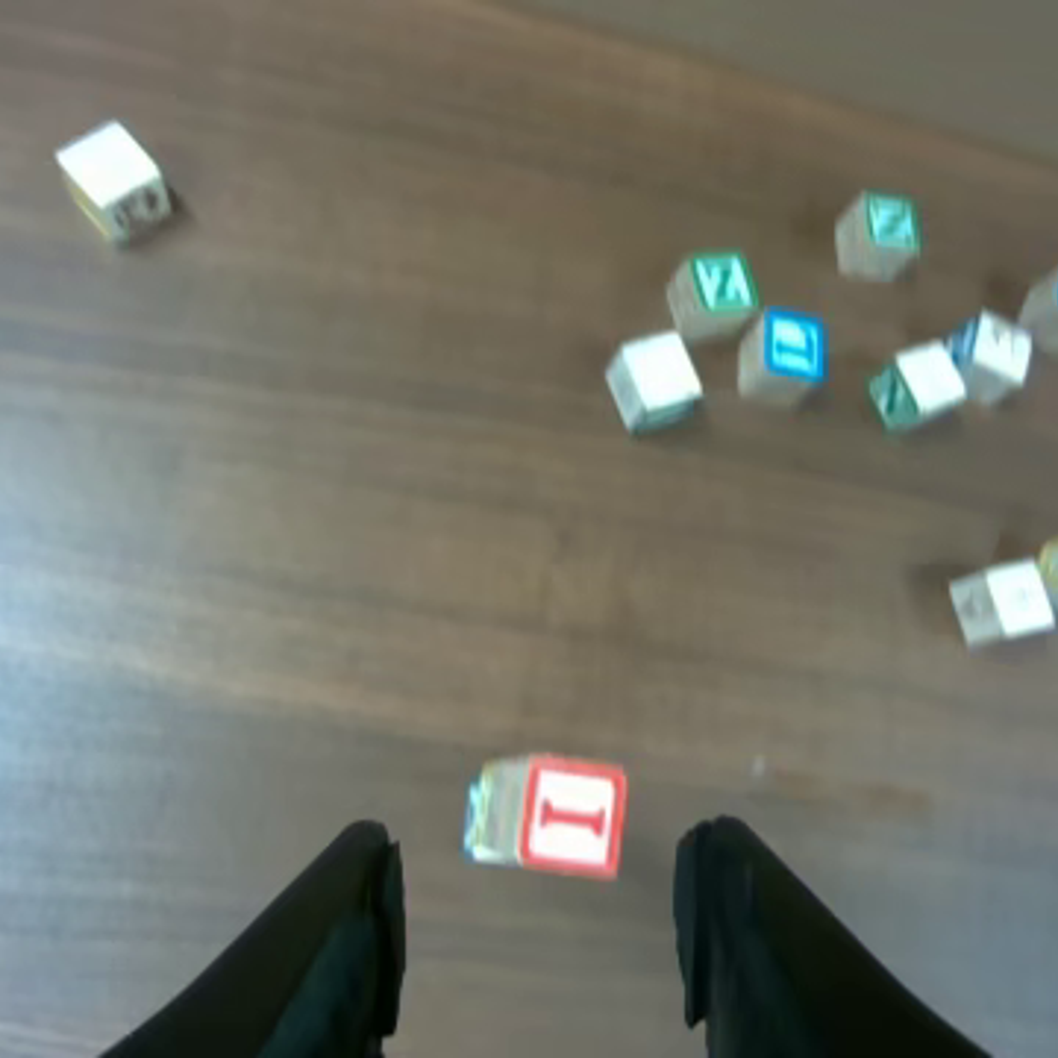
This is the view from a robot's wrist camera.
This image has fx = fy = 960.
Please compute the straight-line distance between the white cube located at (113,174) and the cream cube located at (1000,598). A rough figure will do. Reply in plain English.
It comes to 0.43 m.
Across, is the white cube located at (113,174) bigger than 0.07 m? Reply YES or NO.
NO
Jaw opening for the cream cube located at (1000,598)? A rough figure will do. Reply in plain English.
0.04 m or so.
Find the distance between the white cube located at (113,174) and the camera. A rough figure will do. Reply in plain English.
It's about 0.40 m away.
